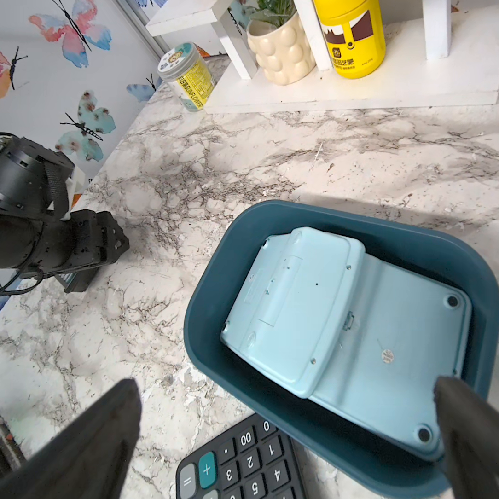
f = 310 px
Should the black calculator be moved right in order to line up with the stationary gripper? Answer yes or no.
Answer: Yes.
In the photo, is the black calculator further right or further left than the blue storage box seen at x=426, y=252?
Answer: Left.
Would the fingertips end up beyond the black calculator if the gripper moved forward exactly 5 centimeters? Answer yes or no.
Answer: No.
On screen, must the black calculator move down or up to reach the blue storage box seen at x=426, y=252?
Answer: Up.
